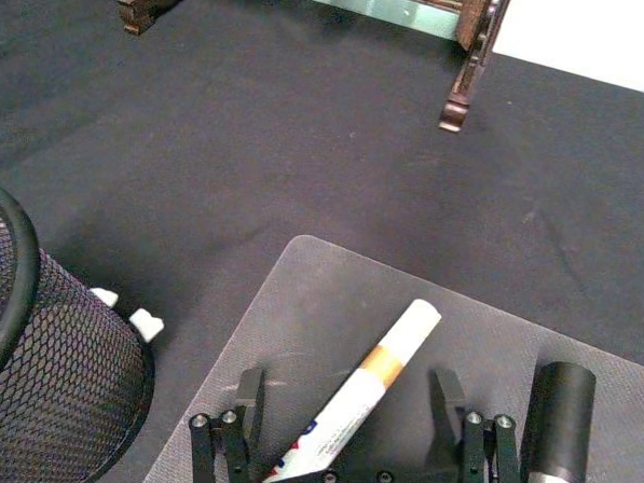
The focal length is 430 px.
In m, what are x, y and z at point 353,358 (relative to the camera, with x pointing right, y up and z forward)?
(0.014, -0.052, 0.188)

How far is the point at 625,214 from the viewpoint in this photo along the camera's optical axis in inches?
9.18

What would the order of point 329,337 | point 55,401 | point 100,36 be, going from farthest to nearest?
point 100,36 > point 329,337 > point 55,401

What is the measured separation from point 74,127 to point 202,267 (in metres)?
0.143

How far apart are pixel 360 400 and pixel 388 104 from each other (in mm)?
197

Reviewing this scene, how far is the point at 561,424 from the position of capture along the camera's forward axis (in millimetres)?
156

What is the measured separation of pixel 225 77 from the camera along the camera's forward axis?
0.988ft

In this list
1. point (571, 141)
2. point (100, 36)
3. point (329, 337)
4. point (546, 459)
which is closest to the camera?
point (546, 459)

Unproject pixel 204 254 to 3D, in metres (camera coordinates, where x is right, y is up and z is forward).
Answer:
(-0.061, -0.007, 0.220)

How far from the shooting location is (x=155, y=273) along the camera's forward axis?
214 mm

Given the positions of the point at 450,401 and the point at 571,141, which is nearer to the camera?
the point at 450,401

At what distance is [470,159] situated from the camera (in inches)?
10.11

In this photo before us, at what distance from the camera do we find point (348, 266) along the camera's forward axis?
0.704 feet

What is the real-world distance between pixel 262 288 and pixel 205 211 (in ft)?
0.196

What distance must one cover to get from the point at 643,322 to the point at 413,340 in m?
0.116

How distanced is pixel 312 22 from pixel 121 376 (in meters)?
0.294

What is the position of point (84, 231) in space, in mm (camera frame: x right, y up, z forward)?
(-127, 5, 229)

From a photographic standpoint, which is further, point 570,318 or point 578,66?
point 578,66

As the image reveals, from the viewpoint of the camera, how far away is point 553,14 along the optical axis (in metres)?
0.279

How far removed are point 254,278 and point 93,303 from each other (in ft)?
0.260

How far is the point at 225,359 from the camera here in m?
0.188

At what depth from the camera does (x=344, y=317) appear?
0.652 feet

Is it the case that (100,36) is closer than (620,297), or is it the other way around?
(620,297)
